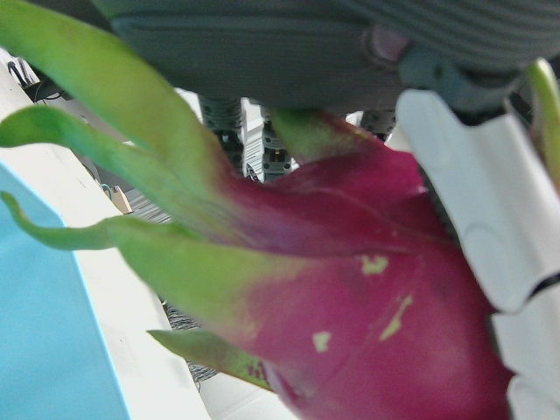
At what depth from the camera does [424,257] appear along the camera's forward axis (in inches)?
3.26

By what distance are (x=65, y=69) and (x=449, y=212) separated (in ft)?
0.281

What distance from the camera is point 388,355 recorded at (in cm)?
8.1

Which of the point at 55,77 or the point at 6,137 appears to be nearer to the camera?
the point at 55,77

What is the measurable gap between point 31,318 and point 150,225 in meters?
0.267

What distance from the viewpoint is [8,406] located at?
0.276 m

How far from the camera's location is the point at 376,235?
0.086 metres

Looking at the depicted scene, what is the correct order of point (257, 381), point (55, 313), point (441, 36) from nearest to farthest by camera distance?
point (441, 36) < point (257, 381) < point (55, 313)

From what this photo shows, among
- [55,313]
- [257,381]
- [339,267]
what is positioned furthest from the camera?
[55,313]

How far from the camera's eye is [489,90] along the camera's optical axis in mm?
65

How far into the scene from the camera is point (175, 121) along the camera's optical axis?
0.295 feet

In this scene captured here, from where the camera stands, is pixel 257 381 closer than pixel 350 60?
No

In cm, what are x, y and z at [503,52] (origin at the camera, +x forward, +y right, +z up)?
(6.3, 3.4, 2.4)

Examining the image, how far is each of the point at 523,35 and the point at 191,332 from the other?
0.112 meters

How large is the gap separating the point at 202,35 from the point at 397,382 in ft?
0.257

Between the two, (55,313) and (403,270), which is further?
(55,313)

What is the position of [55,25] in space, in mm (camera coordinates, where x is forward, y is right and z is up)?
(87, -49, 40)

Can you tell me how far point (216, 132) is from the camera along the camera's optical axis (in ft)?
0.420

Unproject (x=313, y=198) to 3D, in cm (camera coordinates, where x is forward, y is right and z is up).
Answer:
(9.2, 0.7, 0.2)

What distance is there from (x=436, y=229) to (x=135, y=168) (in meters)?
0.070

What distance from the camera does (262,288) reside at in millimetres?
86

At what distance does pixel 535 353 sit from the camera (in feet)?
0.231

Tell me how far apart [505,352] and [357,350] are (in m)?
0.027
